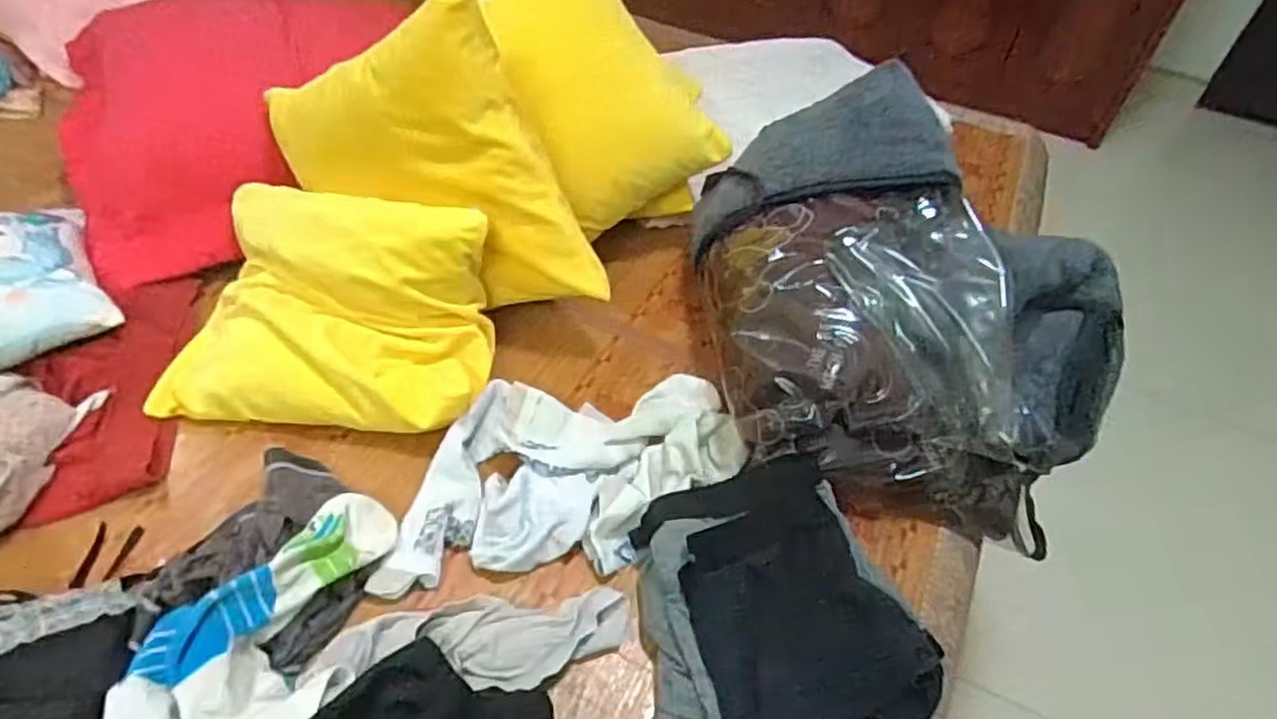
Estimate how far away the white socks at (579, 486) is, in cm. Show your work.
Endpoints: (367, 591), (744, 447)
True span ~ 42.9 cm
Span in the image = sqrt((744 - 367)**2 + (591 - 447)**2) = 404 px
Focal length ~ 740 px
Distance = focal length * true span / span in the image = 740 * 42.9 / 404 = 78.6 cm
